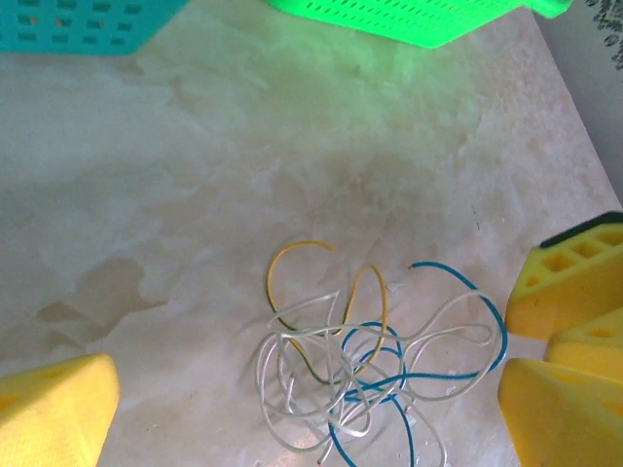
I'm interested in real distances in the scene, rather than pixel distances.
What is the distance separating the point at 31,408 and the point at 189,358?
0.098m

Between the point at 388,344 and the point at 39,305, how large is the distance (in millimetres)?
174

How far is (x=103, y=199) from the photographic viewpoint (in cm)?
16.0

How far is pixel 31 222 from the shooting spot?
5.68 inches

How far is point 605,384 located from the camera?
0.249ft

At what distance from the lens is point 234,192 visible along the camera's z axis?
19.4 centimetres

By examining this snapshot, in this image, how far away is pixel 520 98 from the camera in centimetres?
40.8

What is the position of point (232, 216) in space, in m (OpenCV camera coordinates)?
(-0.036, -0.010, 0.190)

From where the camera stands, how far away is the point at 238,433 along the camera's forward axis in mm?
166

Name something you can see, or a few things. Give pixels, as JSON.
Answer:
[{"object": "cables", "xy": [370, 360]}]

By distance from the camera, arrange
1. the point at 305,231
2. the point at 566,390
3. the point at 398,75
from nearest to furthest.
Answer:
the point at 566,390
the point at 305,231
the point at 398,75

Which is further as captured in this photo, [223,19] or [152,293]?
[223,19]

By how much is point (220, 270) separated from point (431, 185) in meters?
0.178

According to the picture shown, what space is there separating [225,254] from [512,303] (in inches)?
4.90

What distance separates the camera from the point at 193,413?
0.158m

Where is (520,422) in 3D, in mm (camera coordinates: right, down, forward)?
(49, 43, 87)

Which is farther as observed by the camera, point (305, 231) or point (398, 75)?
point (398, 75)

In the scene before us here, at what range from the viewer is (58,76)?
162mm
